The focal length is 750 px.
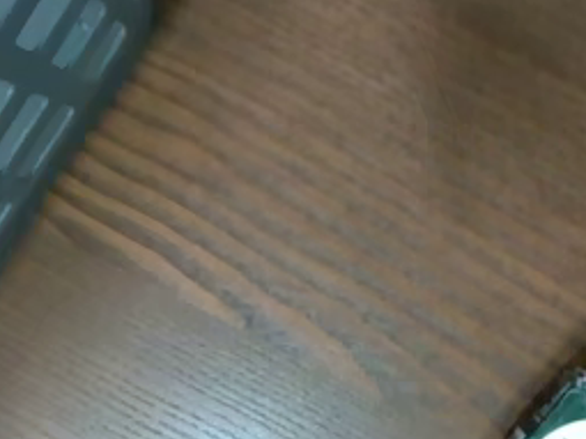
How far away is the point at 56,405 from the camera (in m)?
0.300

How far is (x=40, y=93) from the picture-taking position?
241 millimetres

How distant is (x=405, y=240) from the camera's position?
284 mm

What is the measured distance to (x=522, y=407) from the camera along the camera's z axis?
0.273 meters

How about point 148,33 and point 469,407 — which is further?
point 148,33

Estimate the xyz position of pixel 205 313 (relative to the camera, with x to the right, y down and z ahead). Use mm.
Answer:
(-32, 36, 294)

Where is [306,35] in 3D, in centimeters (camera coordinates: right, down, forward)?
(0.6, -7.1, 29.4)

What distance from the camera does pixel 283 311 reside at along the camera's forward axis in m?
0.289

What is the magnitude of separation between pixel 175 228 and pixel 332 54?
9.0cm

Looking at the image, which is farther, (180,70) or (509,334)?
(180,70)

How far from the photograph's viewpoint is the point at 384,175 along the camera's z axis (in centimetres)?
28.7

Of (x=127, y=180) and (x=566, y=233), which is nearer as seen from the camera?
(x=566, y=233)

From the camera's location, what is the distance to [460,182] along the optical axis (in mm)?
282

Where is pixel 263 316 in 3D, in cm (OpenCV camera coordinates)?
(-1.0, 3.7, 29.0)

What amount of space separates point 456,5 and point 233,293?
0.460 feet

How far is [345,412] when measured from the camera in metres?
0.283

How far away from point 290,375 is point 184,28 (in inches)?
5.50

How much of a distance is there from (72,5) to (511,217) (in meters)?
0.165

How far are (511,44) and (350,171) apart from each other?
0.079 meters

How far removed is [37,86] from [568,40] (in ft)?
0.616

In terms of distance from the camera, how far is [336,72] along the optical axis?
29.2 centimetres
